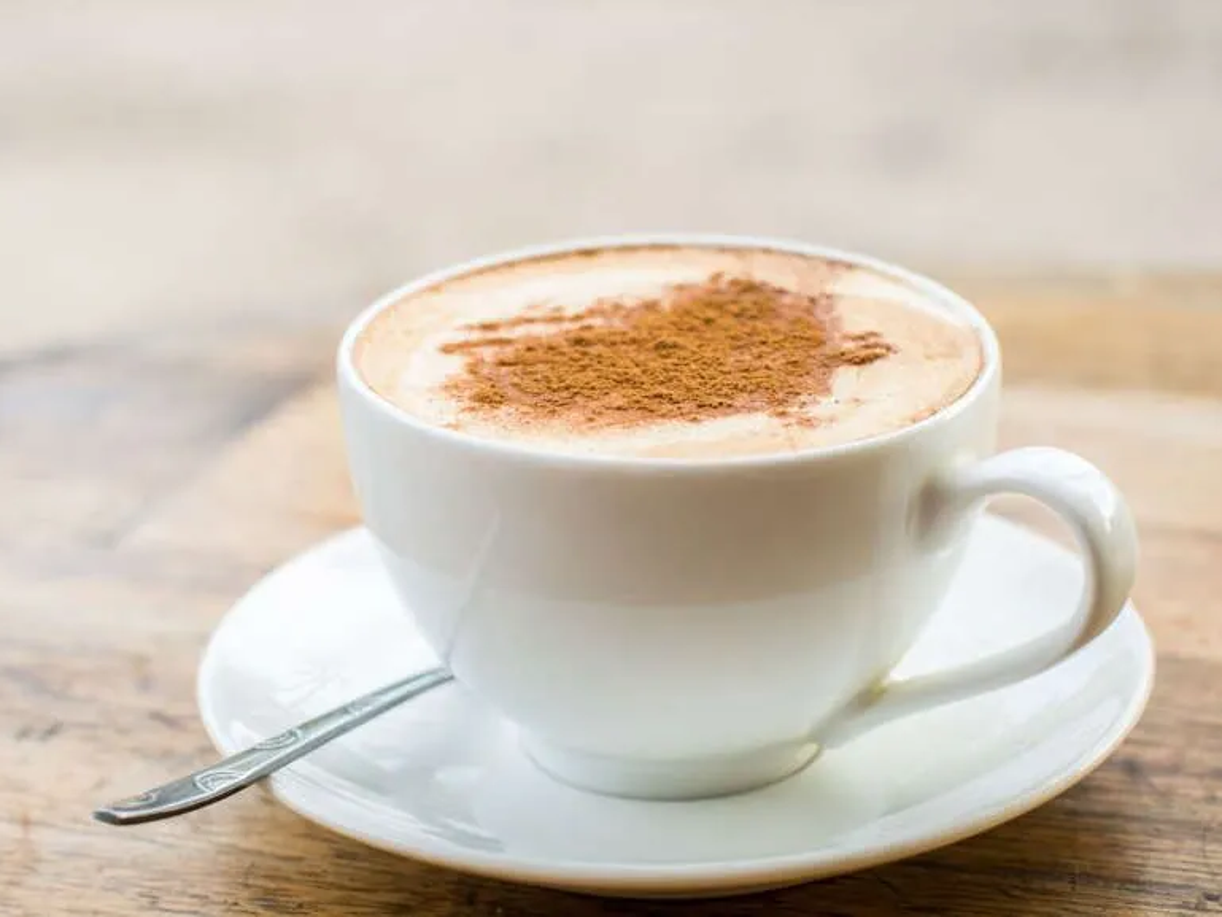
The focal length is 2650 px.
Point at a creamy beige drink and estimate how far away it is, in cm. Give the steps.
Location: (669, 353)
Endpoints: (351, 353), (981, 353)
Size in pixels = 981 − 351 = 630 px
True size ≈ 9.7 cm
Depth = focal length × true size ÷ size in pixels = 2650 × 9.7 ÷ 630 = 40.8 cm
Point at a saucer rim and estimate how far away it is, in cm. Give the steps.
Location: (709, 870)
Endpoints: (228, 754), (1119, 746)
Size in pixels = √((1119 − 228)² + (754 − 746)²) = 891 px
True size ≈ 12.0 cm
Depth = focal length × true size ÷ size in pixels = 2650 × 12.0 ÷ 891 = 35.7 cm
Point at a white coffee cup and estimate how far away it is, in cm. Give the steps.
Location: (709, 569)
Endpoints: (390, 576), (1133, 563)
Size in pixels = √((1133 − 390)² + (576 − 563)²) = 743 px
True size ≈ 10.5 cm
Depth = focal length × true size ÷ size in pixels = 2650 × 10.5 ÷ 743 = 37.4 cm
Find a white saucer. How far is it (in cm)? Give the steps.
Location: (636, 843)
Endpoints: (213, 738), (1117, 744)
Size in pixels = √((1117 − 213)² + (744 − 738)²) = 904 px
True size ≈ 13.5 cm
Depth = focal length × true size ÷ size in pixels = 2650 × 13.5 ÷ 904 = 39.6 cm
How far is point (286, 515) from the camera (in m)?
0.510
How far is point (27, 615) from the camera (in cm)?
47.4
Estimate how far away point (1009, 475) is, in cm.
36.9
